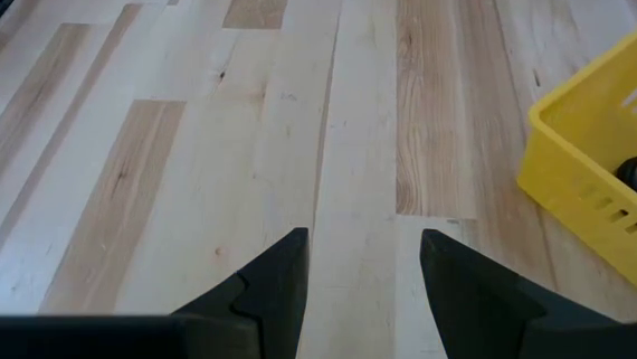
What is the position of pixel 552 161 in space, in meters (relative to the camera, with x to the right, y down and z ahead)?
(0.105, -0.008, 0.158)

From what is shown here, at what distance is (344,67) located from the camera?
25.3cm

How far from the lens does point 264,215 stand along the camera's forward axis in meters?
0.202

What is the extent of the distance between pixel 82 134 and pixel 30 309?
0.108 metres

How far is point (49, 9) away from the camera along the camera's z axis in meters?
0.305

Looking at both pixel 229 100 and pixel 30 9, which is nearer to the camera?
pixel 229 100

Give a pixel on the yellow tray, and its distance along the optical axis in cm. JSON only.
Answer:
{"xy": [599, 191], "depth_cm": 14.5}

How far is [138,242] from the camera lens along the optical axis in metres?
0.199

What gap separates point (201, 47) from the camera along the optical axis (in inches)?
10.71

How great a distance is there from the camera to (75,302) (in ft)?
0.606

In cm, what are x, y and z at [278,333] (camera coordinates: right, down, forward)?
(-0.8, 3.0, 7.1)

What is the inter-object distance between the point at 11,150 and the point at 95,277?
0.372ft

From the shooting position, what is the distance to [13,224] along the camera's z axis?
20.9cm

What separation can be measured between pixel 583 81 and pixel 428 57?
0.109 m

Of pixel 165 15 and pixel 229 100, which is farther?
pixel 165 15

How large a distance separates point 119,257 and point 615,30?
0.359 m

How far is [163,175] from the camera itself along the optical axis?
0.719 feet

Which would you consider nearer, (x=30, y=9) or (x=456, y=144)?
(x=456, y=144)
